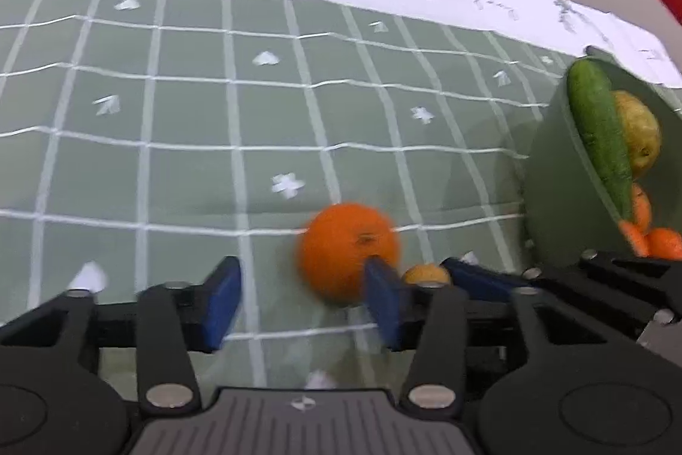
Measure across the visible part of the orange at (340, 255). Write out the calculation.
Actual size ≈ 4.4 cm
Endpoints: (308, 284), (385, 216)
Apparent size = √((385 - 308)² + (284 - 216)²) = 103 px
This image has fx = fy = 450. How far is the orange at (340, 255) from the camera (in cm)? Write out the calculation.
Distance from the camera = focal length × actual size / apparent size = 450 × 4.4 / 103 = 19.2 cm
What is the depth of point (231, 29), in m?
0.290
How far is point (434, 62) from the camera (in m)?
0.322
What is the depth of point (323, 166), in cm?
23.8
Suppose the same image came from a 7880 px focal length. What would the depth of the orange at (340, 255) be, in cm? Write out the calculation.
Distance from the camera = focal length × actual size / apparent size = 7880 × 4.4 / 103 = 336.6 cm
